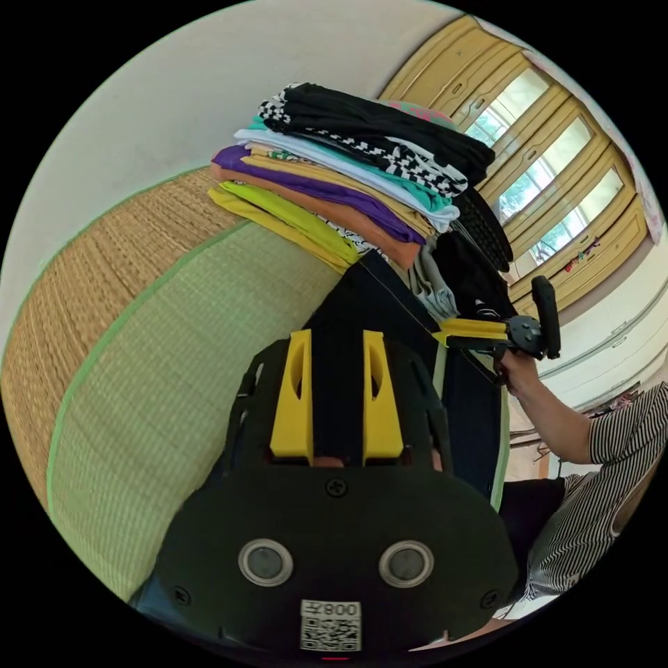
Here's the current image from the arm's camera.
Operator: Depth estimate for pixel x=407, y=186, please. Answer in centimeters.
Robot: 30.3
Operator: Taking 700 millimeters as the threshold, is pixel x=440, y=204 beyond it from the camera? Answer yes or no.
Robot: no
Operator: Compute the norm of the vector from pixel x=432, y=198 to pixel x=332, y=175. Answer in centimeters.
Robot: 20.9
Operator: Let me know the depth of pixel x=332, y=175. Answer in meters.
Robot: 0.310
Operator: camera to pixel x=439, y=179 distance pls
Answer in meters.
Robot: 0.279
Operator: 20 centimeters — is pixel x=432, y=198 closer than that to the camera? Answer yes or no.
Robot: no
